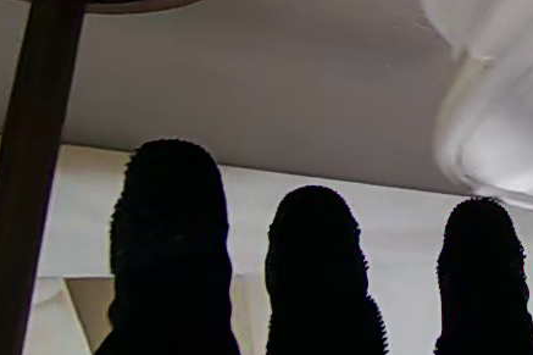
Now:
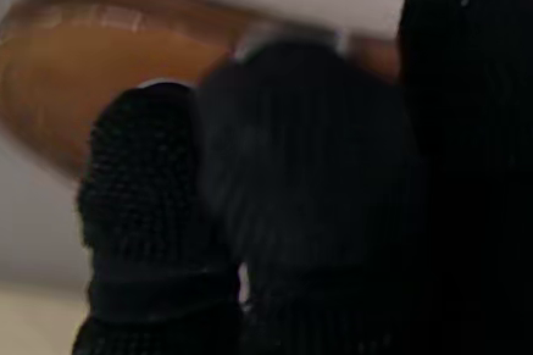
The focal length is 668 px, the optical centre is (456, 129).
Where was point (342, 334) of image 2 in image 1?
moved
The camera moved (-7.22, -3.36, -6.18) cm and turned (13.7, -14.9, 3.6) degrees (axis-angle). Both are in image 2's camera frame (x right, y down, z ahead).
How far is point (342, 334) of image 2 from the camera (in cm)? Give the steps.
Same point in image 1: it moved, so can't triangulate
Estimated depth ≈ 6.7 cm
